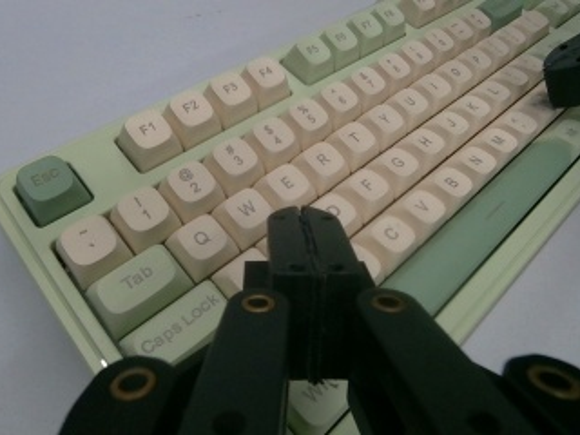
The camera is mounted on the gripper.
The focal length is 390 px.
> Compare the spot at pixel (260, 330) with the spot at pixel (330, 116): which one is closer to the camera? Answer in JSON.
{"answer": "spot at pixel (260, 330)"}
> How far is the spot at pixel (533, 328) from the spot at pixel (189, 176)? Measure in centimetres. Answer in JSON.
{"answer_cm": 14.4}
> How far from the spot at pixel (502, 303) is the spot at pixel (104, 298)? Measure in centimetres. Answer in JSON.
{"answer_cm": 15.0}
